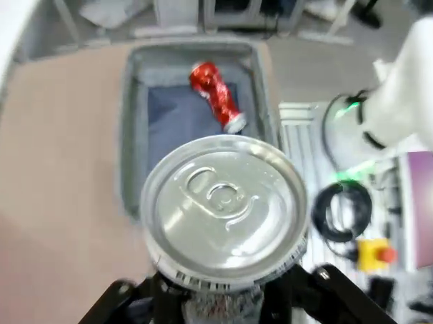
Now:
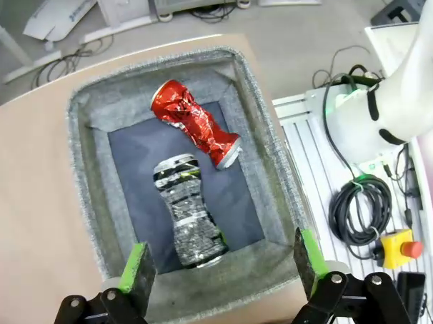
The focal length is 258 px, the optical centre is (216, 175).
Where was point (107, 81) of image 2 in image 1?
[160, 49]
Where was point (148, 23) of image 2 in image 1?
[194, 32]
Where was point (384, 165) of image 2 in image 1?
[369, 175]
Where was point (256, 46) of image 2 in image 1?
[285, 73]
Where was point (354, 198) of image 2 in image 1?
[336, 198]
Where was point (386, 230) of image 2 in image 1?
[364, 236]
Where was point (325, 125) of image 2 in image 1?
[323, 132]
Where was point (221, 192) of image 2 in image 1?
hidden
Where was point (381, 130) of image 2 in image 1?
[364, 133]
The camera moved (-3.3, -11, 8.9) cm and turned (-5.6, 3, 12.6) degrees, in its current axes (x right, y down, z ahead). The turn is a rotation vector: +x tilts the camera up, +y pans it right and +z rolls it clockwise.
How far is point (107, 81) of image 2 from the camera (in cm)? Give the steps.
Match in image 1: (160, 49)
Lens distortion: too large to triangulate
Estimated depth: about 27.7 cm
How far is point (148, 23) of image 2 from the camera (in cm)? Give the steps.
Match in image 1: (194, 32)
Lens distortion: too large to triangulate
Estimated depth: about 127.8 cm
